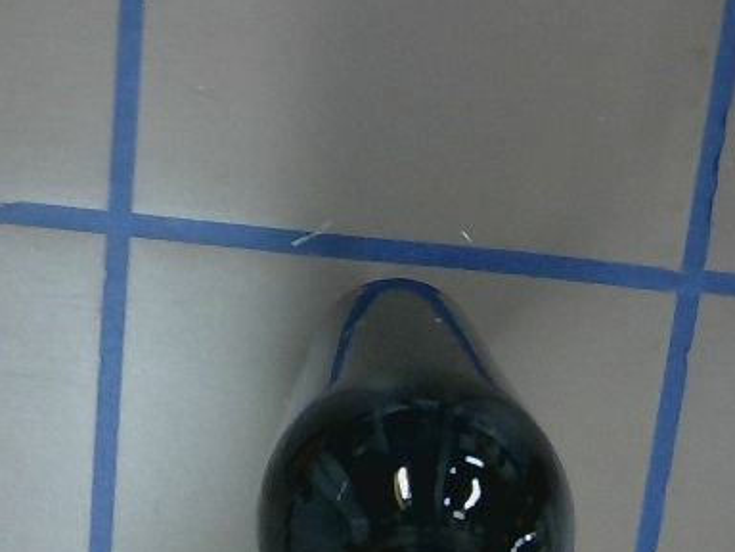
1. How far from the camera would you say the spot at pixel (192, 395) is (cm)?
38
2. Give me the depth of the spot at pixel (479, 261). Use cm.
37
3. Any idea how far the spot at pixel (155, 311) is from the spot at pixel (200, 104) (cm)?
9
4. distance the spot at pixel (192, 395) and the spot at pixel (203, 96)
Use cm.
13
5. Using depth, how far is the spot at pixel (479, 261) from the spot at pixel (69, 217) (cm)?
17
